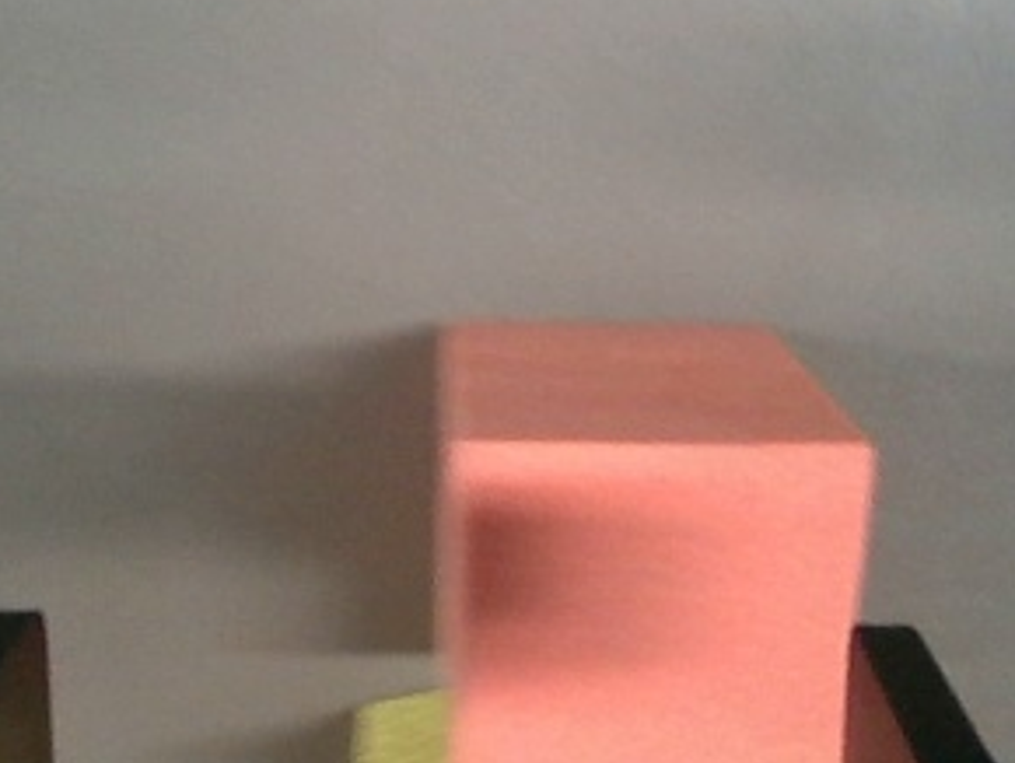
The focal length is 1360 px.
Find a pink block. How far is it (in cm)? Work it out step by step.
Position in the image: (652, 484)
Edge pixels: (438, 569), (858, 576)
Apparent size = √((858 − 438)² + (576 − 569)²) = 420 px
True size ≈ 5.9 cm
Distance from the camera = focal length × true size / apparent size = 1360 × 5.9 / 420 = 19.1 cm
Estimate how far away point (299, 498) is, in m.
0.250
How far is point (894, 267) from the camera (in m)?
0.249
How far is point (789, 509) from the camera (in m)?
0.189
